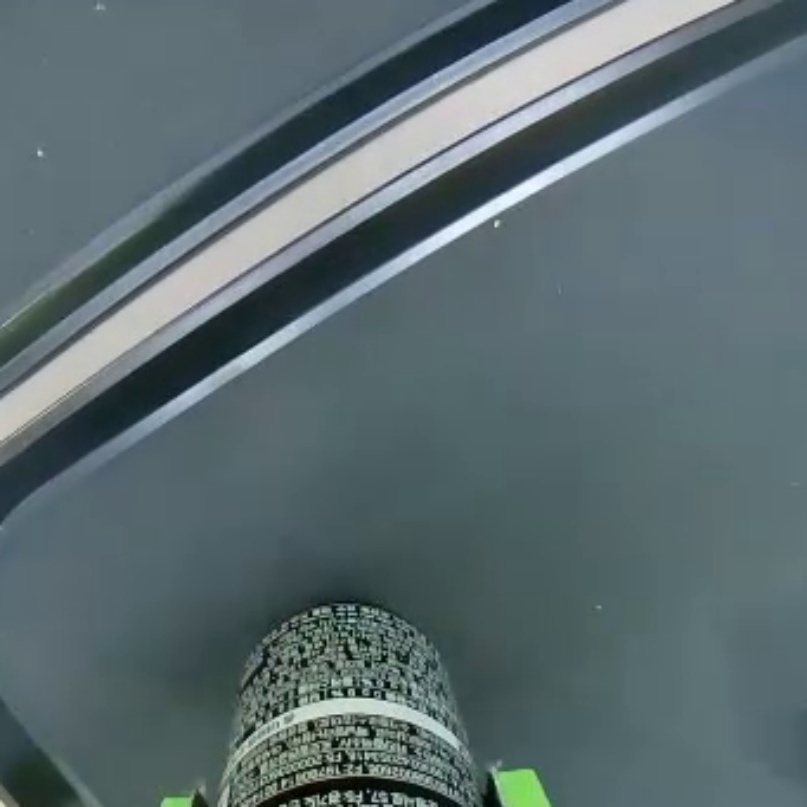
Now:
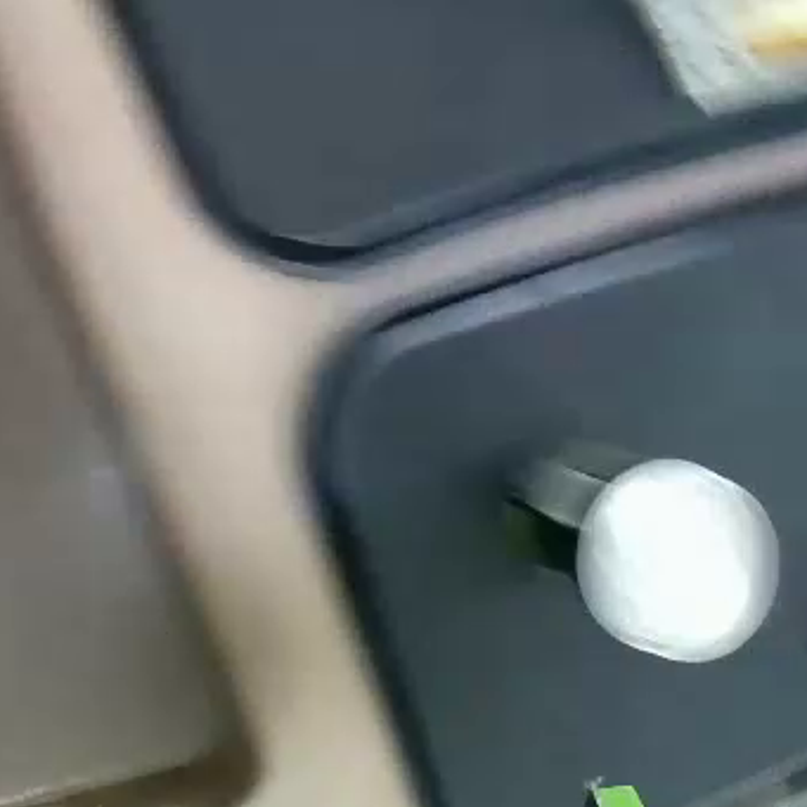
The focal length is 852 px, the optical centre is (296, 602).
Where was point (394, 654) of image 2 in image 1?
out of view
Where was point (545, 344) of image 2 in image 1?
[250, 453]
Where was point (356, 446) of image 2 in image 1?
[24, 660]
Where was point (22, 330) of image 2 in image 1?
out of view
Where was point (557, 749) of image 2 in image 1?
out of view
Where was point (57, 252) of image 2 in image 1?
out of view
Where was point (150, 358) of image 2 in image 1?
out of view
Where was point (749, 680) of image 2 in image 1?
out of view
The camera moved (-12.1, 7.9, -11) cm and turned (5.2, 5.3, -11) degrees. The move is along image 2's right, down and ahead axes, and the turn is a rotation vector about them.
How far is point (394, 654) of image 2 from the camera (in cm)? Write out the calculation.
Match in image 1: out of view, so can't triangulate
Estimated depth ≈ 34.8 cm
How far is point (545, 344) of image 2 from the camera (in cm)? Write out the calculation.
Match in image 1: (250, 453)
Lens distortion: too large to triangulate
Estimated depth ≈ 31.2 cm
